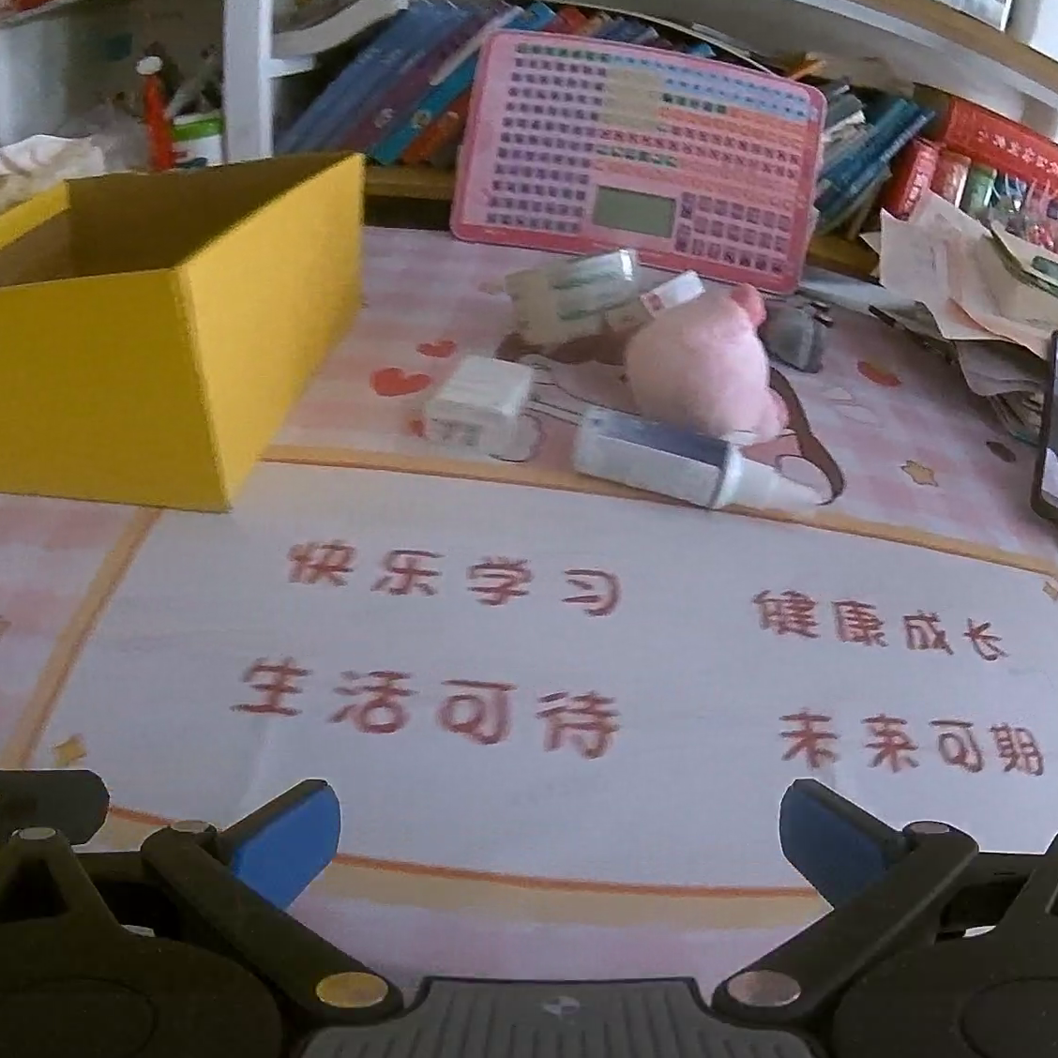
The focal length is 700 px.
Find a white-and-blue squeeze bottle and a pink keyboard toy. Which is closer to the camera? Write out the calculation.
White-and-blue squeeze bottle: at (665, 460), depth ≈ 31.4 cm
Pink keyboard toy: at (637, 151), depth ≈ 51.4 cm
Comparison: 31.4 < 51.4
Answer: white-and-blue squeeze bottle
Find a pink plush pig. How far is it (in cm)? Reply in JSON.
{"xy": [702, 371], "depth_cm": 31.6}
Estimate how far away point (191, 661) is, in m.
0.238
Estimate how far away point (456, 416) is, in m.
0.329
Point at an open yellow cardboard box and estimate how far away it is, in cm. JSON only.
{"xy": [102, 371], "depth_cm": 23.2}
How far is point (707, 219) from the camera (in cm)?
53.8
